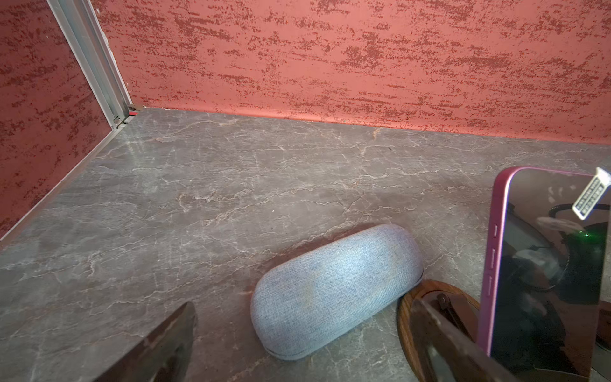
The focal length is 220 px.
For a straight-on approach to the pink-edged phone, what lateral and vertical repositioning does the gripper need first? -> Jog 13.2 centimeters to the right and 0.3 centimeters up.
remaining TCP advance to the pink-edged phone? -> Roughly 2.5 centimeters ahead of the tips.
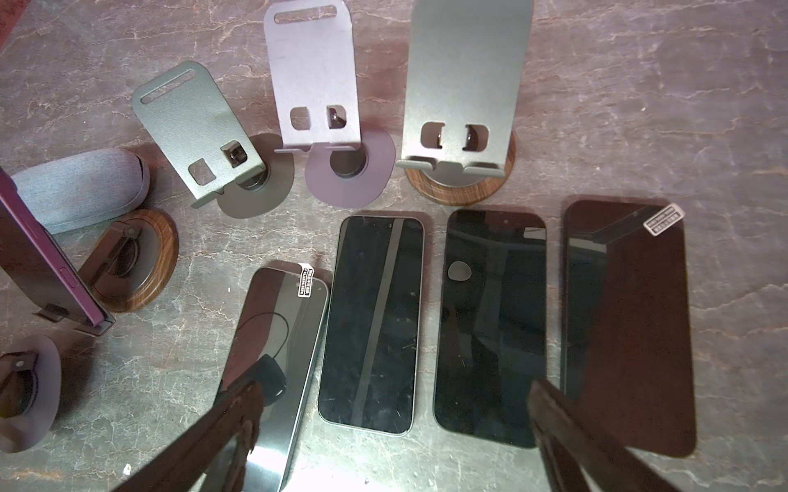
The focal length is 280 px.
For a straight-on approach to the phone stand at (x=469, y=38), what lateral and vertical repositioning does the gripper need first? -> Jog 4.9 centimeters to the right and 11.2 centimeters up.
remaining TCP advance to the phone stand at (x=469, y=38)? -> Roughly 13.1 centimeters ahead of the tips.
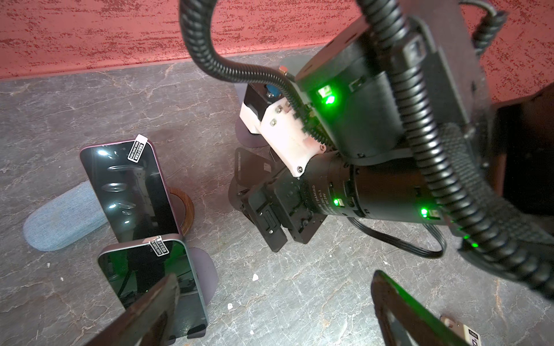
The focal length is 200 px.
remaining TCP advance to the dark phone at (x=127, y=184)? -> Roughly 13.8 centimeters ahead of the tips.
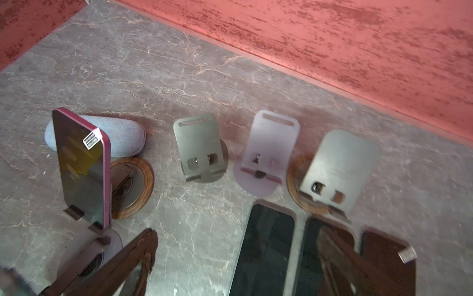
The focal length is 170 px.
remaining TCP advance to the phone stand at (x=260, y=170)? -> Roughly 13.0 centimeters ahead of the tips.
